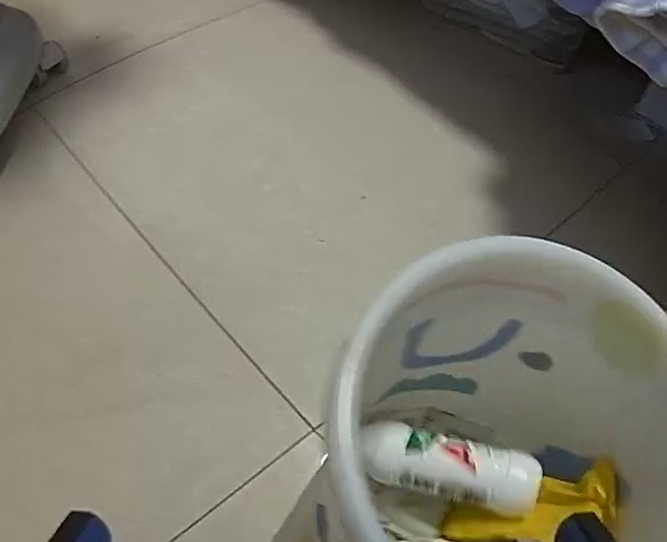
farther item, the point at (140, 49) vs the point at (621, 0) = The point at (140, 49)
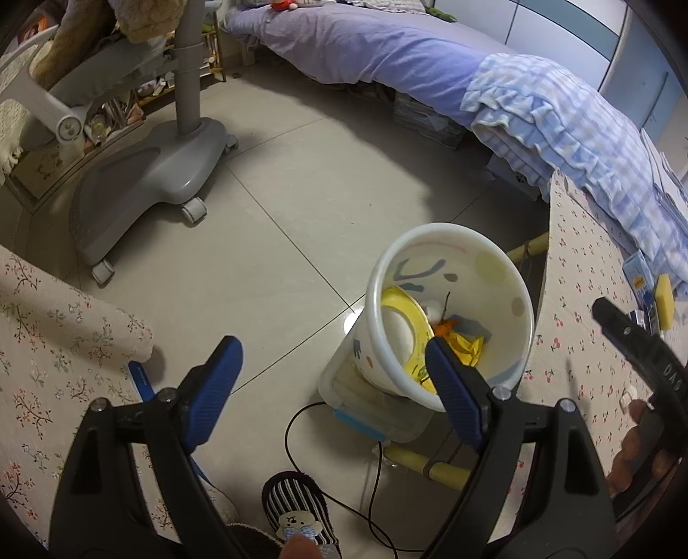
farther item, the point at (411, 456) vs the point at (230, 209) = The point at (230, 209)
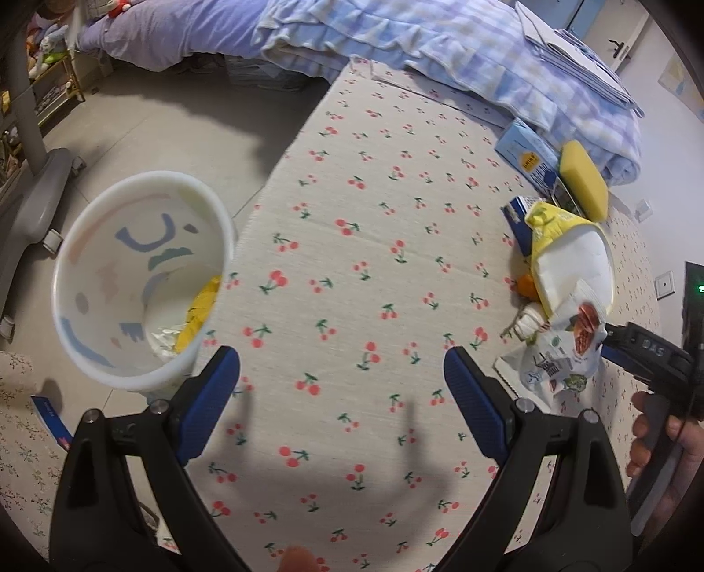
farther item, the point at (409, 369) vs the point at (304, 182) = The point at (304, 182)
